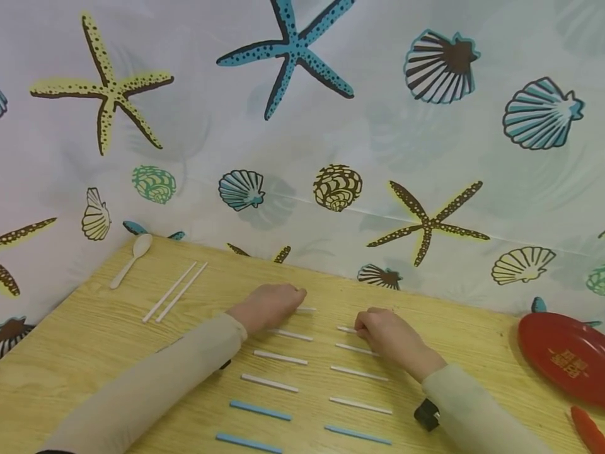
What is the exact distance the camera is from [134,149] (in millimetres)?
589

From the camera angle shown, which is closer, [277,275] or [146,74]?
[146,74]

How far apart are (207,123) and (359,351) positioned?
19.29 inches

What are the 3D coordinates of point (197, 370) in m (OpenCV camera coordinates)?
(-0.122, 0.186, 0.388)

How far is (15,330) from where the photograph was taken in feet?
1.632

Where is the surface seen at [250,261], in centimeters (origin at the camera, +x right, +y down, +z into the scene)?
(-11.1, 8.1, 70.9)

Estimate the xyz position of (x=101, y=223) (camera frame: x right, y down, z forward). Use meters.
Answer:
(-0.364, -0.006, 0.596)

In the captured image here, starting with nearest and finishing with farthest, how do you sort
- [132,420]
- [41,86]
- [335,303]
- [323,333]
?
[132,420] < [41,86] < [323,333] < [335,303]

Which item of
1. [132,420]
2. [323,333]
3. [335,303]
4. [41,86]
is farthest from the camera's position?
[335,303]

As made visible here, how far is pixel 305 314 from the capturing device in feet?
1.995

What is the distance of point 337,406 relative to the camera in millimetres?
487

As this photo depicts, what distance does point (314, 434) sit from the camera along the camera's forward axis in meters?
0.443

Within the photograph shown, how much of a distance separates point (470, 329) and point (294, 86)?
57.7 centimetres

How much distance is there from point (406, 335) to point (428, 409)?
10.2 centimetres

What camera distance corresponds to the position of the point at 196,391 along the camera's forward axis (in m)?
0.473

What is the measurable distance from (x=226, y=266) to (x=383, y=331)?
0.345 meters

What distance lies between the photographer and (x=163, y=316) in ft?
1.857

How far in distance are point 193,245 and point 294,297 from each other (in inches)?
12.08

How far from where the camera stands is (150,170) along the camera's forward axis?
619mm

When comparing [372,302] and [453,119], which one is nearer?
[453,119]

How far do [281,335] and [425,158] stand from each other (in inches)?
15.57

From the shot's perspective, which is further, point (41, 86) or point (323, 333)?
point (323, 333)

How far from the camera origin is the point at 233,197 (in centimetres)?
62.6
